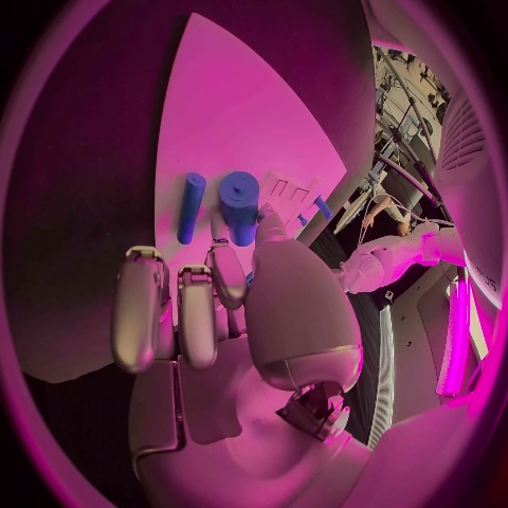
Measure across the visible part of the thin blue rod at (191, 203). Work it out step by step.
Physical size ≈ 4.8 cm
Edge pixels: (185, 243), (197, 173)
Apparent size = √((197 - 185)² + (243 - 173)²) = 71 px
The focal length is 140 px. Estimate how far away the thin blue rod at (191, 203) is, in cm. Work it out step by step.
Depth = focal length · physical size / apparent size = 140 · 4.8 / 71 = 9.5 cm
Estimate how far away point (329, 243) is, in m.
1.981
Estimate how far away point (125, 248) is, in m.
0.095
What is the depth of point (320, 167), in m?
0.203
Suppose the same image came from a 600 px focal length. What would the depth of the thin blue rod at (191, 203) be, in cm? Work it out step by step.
Depth = focal length · physical size / apparent size = 600 · 4.8 / 71 = 40.6 cm
